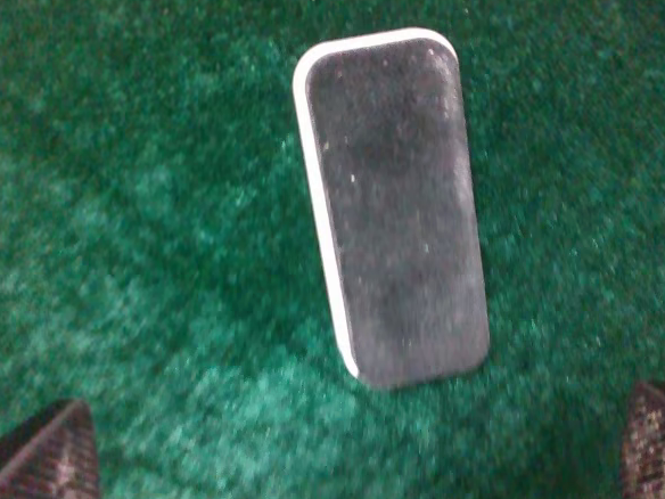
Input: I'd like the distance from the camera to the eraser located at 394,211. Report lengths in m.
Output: 0.247 meters
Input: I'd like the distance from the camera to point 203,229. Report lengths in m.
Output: 0.271 meters
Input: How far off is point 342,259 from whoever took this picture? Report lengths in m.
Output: 0.250 meters
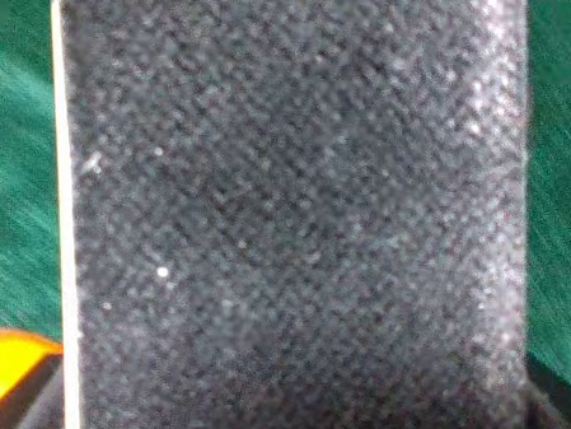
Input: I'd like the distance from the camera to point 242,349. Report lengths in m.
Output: 0.084 meters
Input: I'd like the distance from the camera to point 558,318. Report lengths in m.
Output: 0.263 meters
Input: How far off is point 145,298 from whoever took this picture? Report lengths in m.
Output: 0.081 meters
